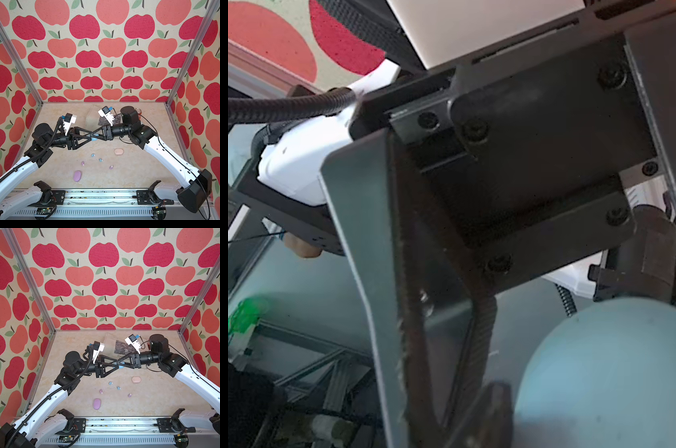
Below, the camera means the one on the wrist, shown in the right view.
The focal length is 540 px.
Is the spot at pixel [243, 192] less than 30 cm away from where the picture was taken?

No

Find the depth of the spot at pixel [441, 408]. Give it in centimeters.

13.3 cm

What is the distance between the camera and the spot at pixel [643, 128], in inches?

5.3 in

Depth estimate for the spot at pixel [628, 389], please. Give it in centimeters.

9.0 cm

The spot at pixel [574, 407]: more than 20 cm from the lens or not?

No

